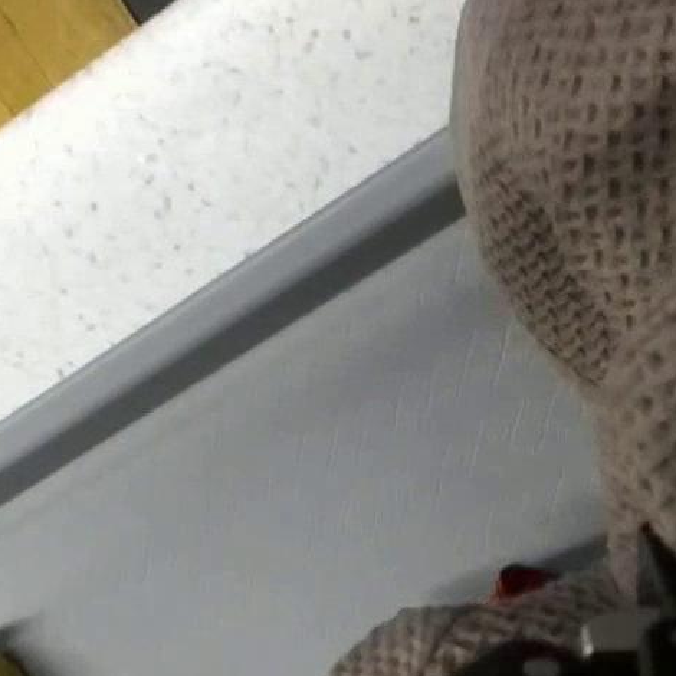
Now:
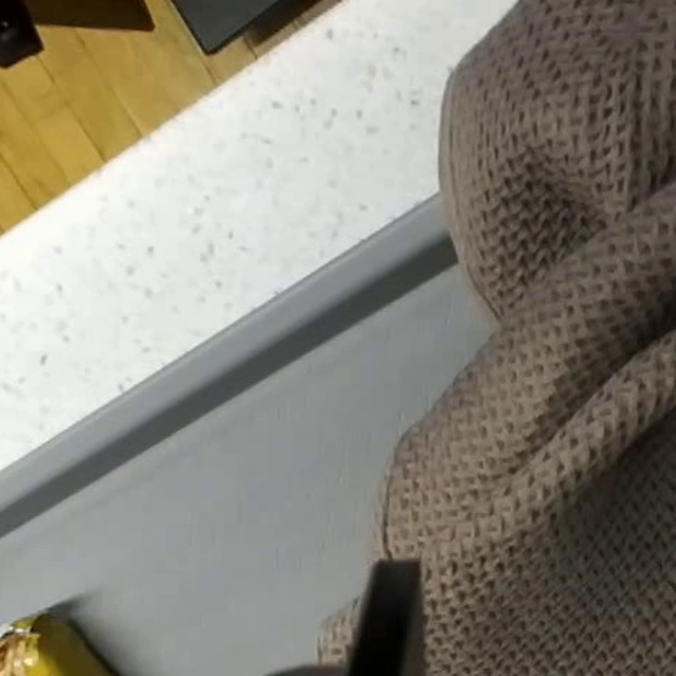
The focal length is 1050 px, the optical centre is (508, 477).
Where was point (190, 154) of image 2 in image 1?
[140, 88]
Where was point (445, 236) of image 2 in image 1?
[451, 188]
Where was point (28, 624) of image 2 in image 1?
out of view
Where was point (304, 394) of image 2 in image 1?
[282, 377]
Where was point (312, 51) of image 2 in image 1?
out of view
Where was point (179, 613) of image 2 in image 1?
[135, 639]
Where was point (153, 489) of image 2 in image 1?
[102, 494]
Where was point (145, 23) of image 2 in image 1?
out of view
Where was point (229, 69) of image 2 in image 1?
hidden
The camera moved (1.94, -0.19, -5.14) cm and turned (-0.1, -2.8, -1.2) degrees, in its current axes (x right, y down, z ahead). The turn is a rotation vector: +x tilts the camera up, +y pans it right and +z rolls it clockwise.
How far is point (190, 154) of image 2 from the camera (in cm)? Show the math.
Match in image 1: (140, 88)
Lens distortion: small
Corrected for the turn = (140, 88) rotated by (0.1, 2.8, 1.2) degrees = (205, 85)
Parallax in y = 85 - 154 = -69 px
Pixels from centre = 85 - 477 = -392 px
Depth = (focal length * move down - pixels from centre * move ahead) / parallax = (1050 * (-0.19) - (-392) * (-5.14)) / (-69) = (-199.5 - 2014.88) / (-69) = -2214.38 / (-69) = 32.1 cm
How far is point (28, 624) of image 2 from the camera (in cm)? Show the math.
Match in image 1: out of view, so can't triangulate
Depth: about 37.6 cm
